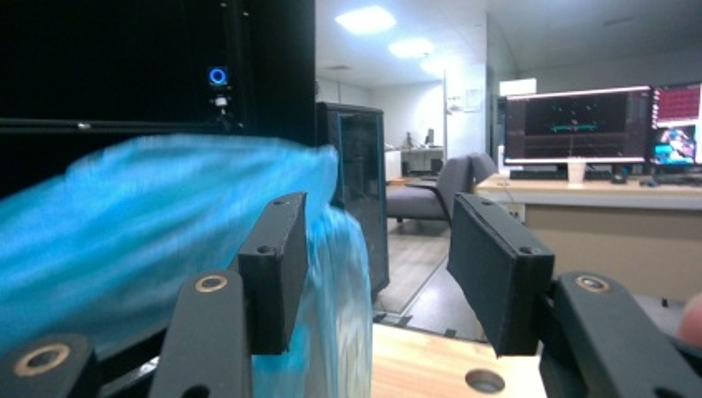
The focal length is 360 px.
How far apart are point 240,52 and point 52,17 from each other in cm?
67.2

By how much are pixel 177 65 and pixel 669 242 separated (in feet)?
6.511

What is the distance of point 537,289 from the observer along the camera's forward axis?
73mm

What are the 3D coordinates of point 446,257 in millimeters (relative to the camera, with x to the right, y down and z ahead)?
(745, 459, 2788)

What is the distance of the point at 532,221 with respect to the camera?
149.3cm

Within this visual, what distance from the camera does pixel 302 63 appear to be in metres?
1.516

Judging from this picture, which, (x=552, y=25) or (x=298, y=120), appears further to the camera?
(x=552, y=25)

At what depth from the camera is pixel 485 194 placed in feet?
5.169

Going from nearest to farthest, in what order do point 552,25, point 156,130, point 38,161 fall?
point 38,161
point 156,130
point 552,25

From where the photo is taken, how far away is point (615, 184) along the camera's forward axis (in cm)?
146.7

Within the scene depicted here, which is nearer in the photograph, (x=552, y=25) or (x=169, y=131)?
(x=169, y=131)

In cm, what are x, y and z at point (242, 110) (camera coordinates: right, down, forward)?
(-47.9, -39.3, 160.3)

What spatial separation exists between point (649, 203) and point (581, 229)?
23.5 centimetres

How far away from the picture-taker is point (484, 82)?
4537 mm

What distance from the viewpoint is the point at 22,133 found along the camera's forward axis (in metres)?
0.991

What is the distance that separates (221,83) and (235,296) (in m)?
1.662

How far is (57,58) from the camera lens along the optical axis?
1.083 m

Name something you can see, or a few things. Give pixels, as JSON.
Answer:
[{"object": "bag", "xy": [141, 224]}]
